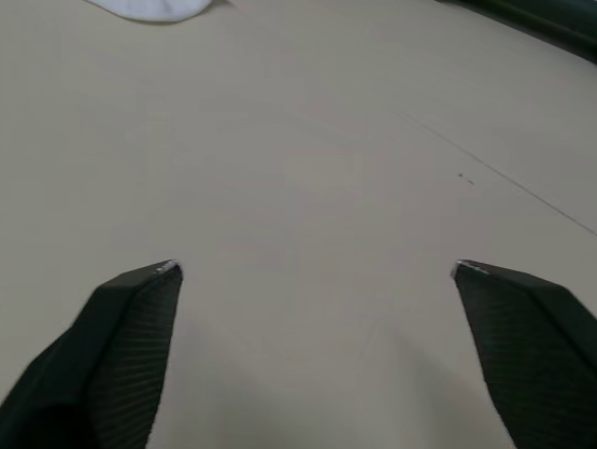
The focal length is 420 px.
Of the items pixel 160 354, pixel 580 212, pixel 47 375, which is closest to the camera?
pixel 47 375

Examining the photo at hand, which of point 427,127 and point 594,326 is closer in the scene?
point 594,326

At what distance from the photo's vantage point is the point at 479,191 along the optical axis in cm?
21.9

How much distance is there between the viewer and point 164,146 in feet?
0.615

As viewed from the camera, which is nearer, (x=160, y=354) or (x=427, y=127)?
(x=160, y=354)

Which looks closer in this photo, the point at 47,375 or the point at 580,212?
the point at 47,375

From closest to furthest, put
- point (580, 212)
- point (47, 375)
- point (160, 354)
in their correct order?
point (47, 375)
point (160, 354)
point (580, 212)

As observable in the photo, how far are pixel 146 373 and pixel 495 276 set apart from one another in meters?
0.070

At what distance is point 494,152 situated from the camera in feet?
0.813

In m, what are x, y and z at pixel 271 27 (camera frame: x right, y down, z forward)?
(-0.019, -0.135, 0.288)

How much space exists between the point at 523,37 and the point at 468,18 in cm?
5.5

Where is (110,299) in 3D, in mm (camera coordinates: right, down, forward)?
(-32, 13, 70)

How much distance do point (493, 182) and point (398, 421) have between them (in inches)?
6.35

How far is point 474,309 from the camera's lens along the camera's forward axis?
3.69 inches

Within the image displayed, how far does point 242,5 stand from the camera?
30.2 cm

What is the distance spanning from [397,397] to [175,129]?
150 mm

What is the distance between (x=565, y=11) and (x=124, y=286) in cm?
46.7

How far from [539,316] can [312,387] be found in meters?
0.065

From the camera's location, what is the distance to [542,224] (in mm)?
213

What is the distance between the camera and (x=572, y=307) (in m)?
0.070

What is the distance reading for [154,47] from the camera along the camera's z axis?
24.2cm

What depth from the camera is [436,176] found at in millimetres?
220

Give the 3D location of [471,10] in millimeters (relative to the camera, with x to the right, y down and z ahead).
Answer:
(171, -211, 417)
